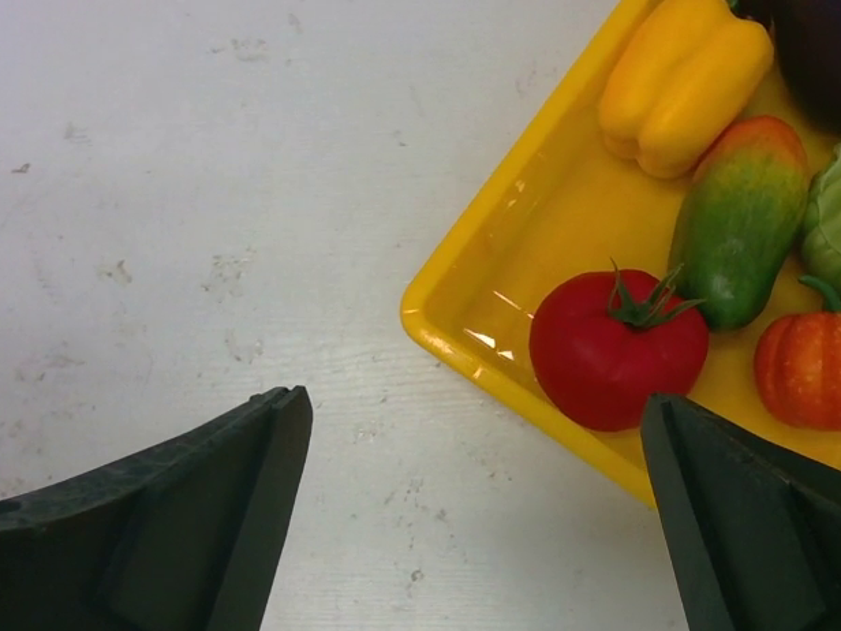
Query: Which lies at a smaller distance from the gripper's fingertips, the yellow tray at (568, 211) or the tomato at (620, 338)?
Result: the tomato
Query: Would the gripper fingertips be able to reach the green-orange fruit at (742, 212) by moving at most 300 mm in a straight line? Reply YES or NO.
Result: YES
